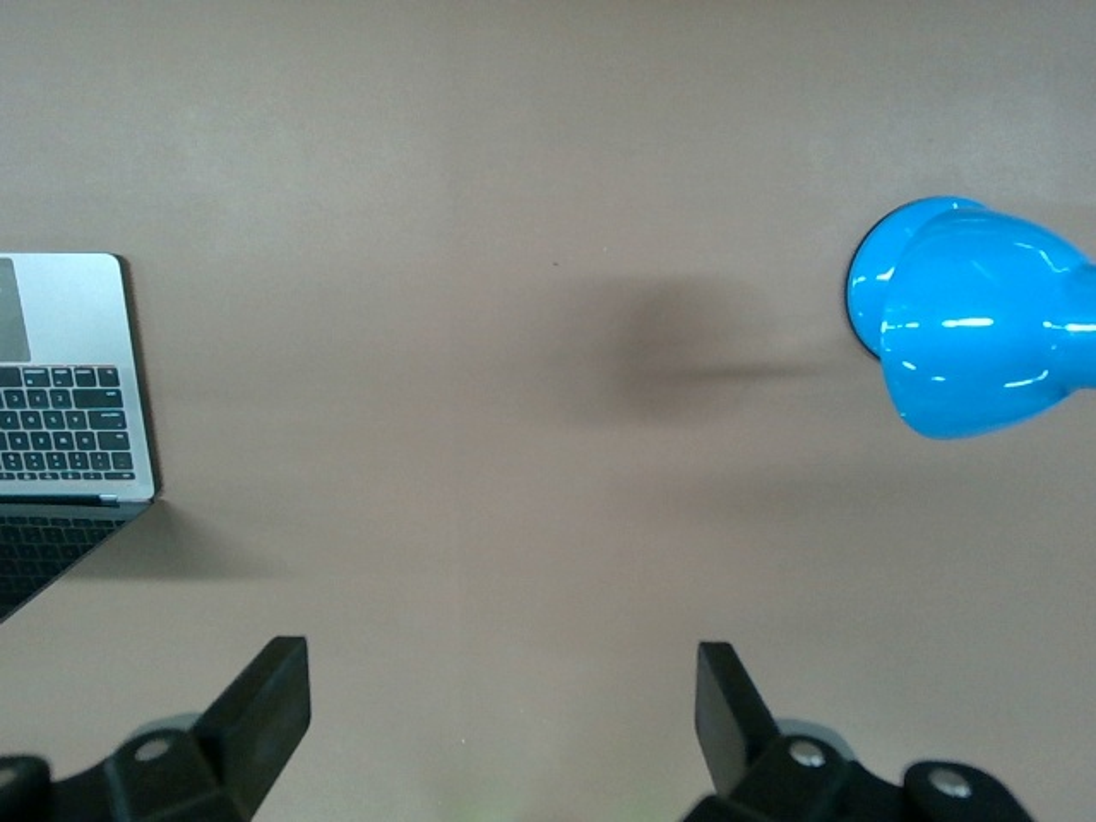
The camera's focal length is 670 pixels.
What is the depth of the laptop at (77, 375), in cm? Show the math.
Physical size ≈ 24.3 cm
Edge pixels: (77, 254), (77, 560)
Size in pixels = 560 - 254 = 306 px
Depth = focal length × physical size / size in pixels = 670 × 24.3 / 306 = 53.2 cm
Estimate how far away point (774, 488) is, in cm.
58.7
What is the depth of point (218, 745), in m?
0.112
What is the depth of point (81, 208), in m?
0.526
